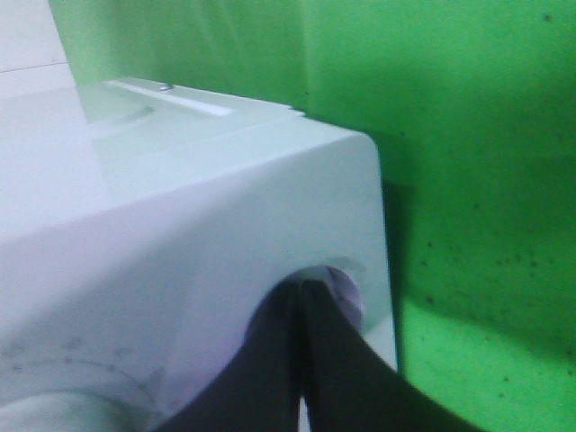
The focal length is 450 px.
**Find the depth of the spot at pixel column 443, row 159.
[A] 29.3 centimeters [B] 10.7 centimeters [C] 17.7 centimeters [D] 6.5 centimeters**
[B]

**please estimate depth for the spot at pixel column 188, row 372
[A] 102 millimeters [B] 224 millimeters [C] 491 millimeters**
[A]

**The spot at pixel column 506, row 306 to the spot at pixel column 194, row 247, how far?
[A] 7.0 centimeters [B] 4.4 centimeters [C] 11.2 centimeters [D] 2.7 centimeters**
[A]

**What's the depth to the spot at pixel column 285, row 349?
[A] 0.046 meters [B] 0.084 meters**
[B]

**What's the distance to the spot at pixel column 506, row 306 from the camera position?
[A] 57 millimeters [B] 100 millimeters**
[B]

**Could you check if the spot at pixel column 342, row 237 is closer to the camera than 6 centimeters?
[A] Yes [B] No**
[B]

